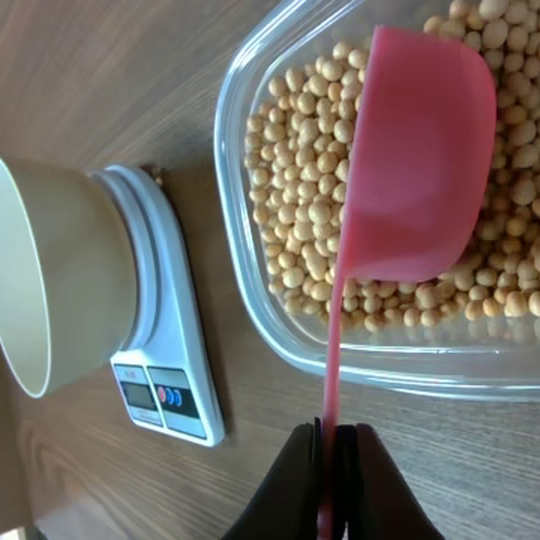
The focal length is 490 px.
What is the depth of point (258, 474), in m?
0.334
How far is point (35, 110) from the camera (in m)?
0.568
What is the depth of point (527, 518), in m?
0.193
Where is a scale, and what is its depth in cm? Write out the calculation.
Location: (158, 365)
Opposite edges: (117, 166), (176, 437)
Apparent size = √((176 − 117)² + (437 − 166)²) = 277 px
True size ≈ 21.3 cm
Distance from the camera = focal length × true size / apparent size = 490 × 21.3 / 277 = 37.7 cm
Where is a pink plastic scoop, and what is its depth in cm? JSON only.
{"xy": [422, 152], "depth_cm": 11.8}
